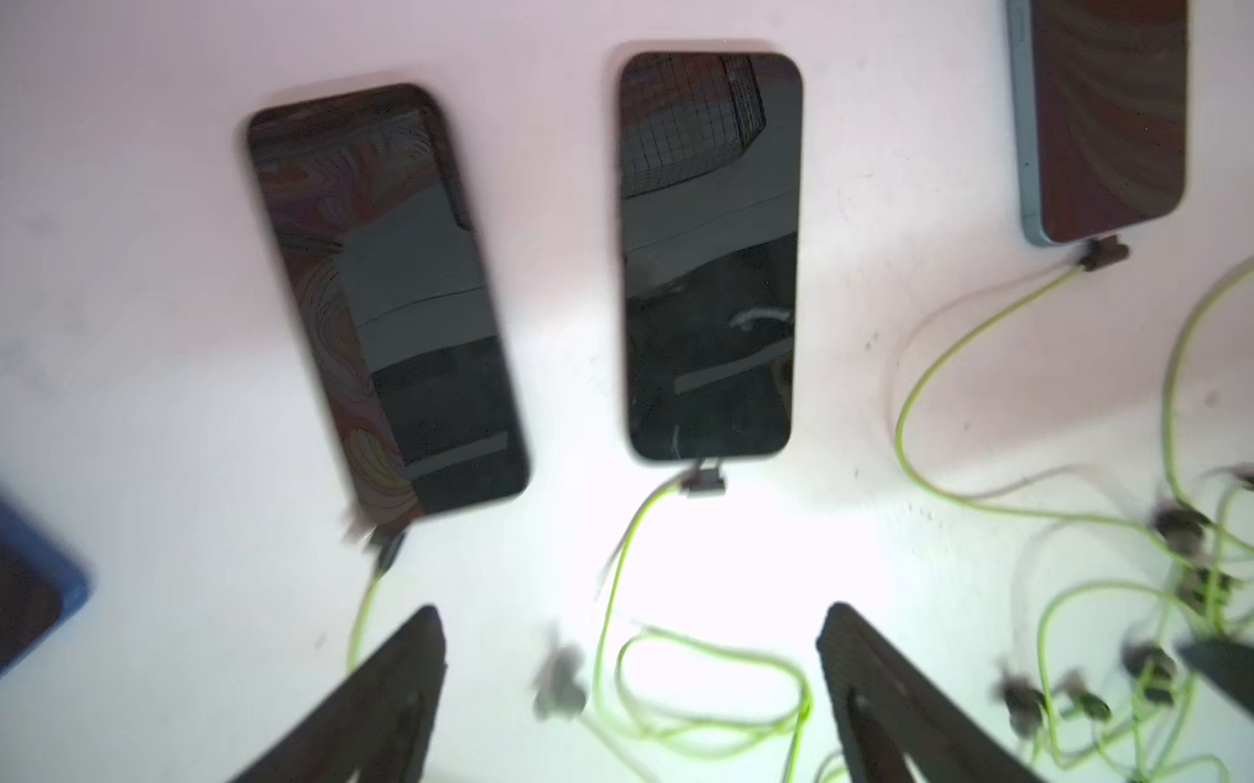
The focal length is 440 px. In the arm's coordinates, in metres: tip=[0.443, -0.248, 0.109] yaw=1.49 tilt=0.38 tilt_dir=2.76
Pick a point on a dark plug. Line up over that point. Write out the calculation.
Dark plug: pixel (1102, 256)
Where the gripper would land: (603, 484)
Gap right in the image ≈ 0.219 m
Gap up in the image ≈ 0.092 m
Image right, in the arm's axes = (cos(yaw), sin(yaw)) = (cos(1.49), sin(1.49)) = (0.081, 0.997)
Image up, in the arm's axes = (-sin(yaw), cos(yaw)) = (-0.997, 0.081)
Move = gap right × image right + gap up × image up = 0.219 × (0.081, 0.997) + 0.092 × (-0.997, 0.081) = (-0.074, 0.226) m
Target = tip + move = (0.443, -0.248) + (-0.074, 0.226) = (0.369, -0.022) m
Distance to move = √((-0.074)² + 0.226²) = 0.238 m
Lined up before the move (within 0.02 m)? 0.238 ≥ 0.02, so no
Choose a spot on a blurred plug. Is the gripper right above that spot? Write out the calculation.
Blurred plug: pixel (387, 542)
Where the gripper would land: (603, 484)
Gap right in the image ≈ -0.089 m
Gap up in the image ≈ -0.020 m
Image right, in the arm's axes = (cos(yaw), sin(yaw)) = (cos(1.49), sin(1.49)) = (0.081, 0.997)
Image up, in the arm's axes = (-sin(yaw), cos(yaw)) = (-0.997, 0.081)
Move = gap right × image right + gap up × image up = -0.089 × (0.081, 0.997) + (-0.020) × (-0.997, 0.081) = (0.013, -0.090) m
Target = tip + move = (0.443, -0.248) + (0.013, -0.090) = (0.456, -0.338) m
Distance to move = √(0.013² + (-0.090)²) = 0.091 m
Lined up (within 0.02 m)? 0.091 ≥ 0.02, so no
